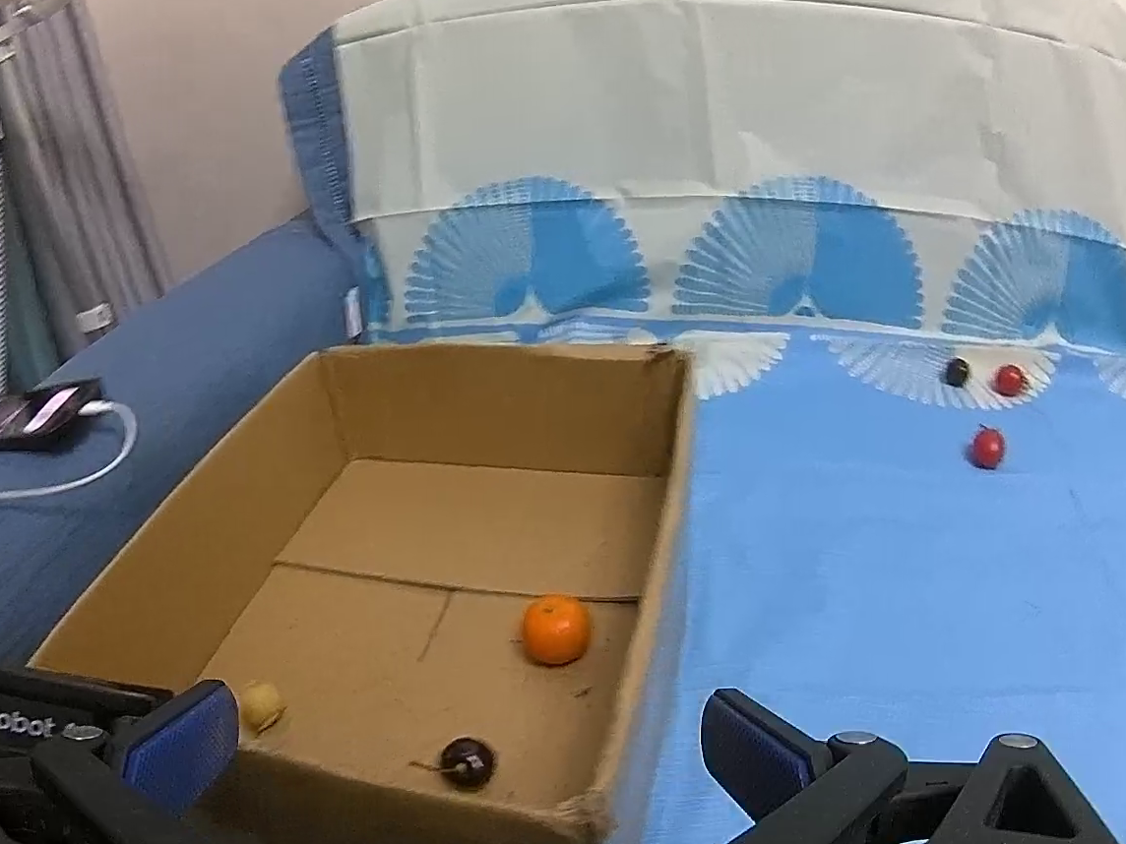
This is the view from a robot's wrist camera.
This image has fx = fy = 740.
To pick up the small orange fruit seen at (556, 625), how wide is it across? 1.5 inches.
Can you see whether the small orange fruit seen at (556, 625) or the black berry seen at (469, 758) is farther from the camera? The small orange fruit.
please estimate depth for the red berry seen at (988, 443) 19.1 inches.
